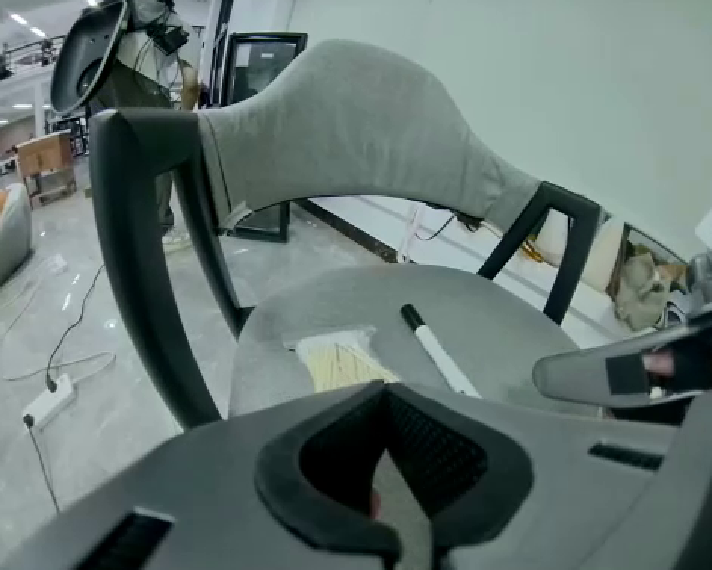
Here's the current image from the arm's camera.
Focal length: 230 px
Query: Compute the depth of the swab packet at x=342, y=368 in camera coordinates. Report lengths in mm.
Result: 167 mm
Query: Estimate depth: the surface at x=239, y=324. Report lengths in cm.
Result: 27.7 cm
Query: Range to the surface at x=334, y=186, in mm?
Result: 349 mm
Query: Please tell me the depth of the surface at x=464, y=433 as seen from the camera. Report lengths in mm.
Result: 60 mm
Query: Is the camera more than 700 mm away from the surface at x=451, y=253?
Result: yep
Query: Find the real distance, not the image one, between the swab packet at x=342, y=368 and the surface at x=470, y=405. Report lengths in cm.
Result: 10.6 cm
